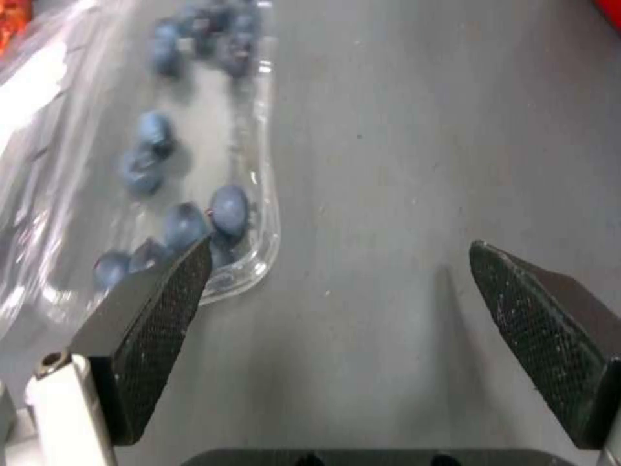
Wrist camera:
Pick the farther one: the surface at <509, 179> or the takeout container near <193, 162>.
The takeout container near <193, 162>
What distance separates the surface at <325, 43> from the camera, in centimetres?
21.9 cm
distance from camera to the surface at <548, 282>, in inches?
3.4 in
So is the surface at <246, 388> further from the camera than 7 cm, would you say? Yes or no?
Yes
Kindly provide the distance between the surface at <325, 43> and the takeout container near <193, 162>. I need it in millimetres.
110 mm
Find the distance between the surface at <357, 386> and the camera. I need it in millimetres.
120 mm
